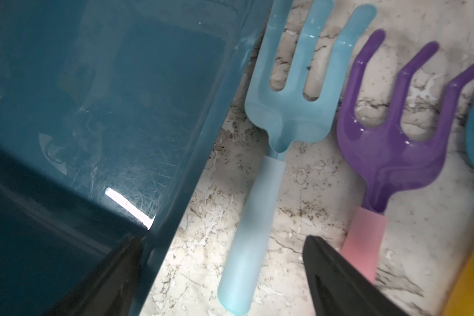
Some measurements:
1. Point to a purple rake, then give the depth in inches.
<393, 144>, 5.4 inches
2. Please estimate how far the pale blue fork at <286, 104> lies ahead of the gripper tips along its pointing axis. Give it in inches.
3.1
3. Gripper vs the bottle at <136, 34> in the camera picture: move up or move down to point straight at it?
not in view
